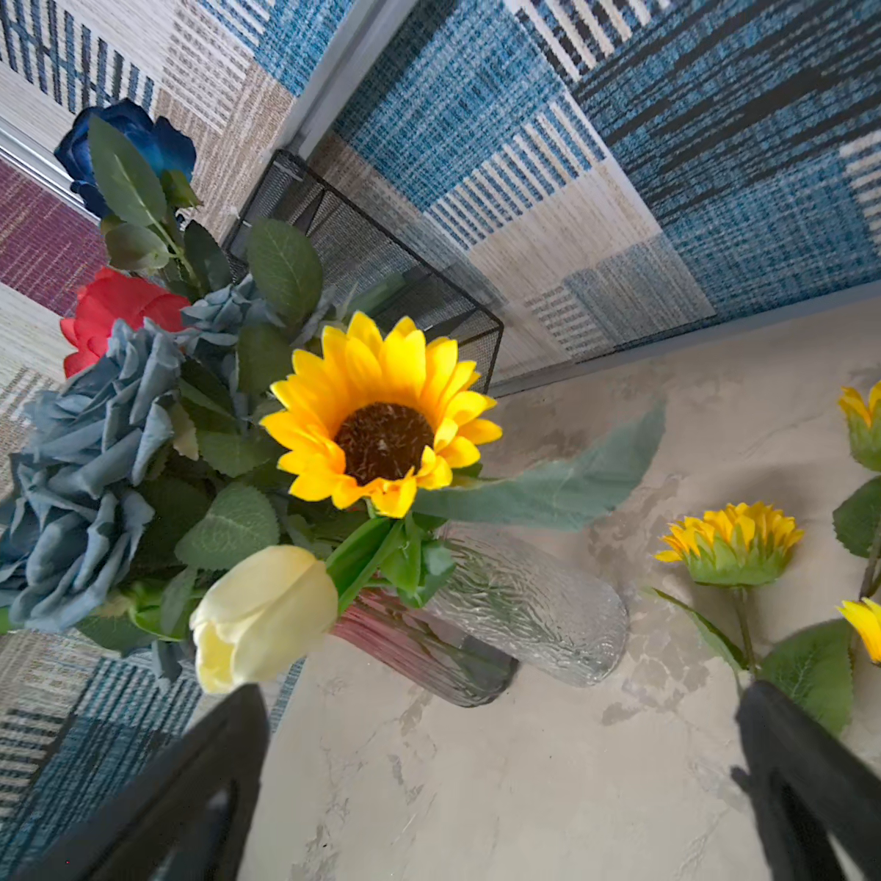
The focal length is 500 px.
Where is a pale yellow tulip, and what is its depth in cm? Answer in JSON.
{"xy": [264, 614], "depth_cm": 13.9}
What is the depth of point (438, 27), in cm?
37.7
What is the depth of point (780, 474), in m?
0.381
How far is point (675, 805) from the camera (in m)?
0.327
